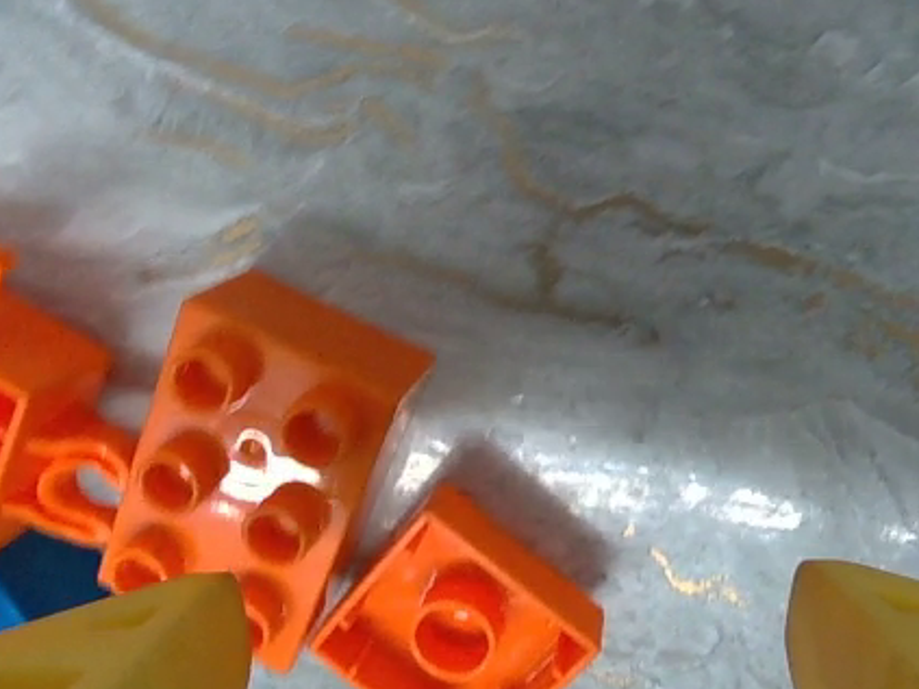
[request] Gripper needs to face the orange brick at column 459, row 633. What's the shift across and up/down?
[reply] left 9 mm, down 31 mm
[request] what's the forward distance to the orange brick at column 459, row 633 from the fingertips along the tool axis
[reply] 25 mm
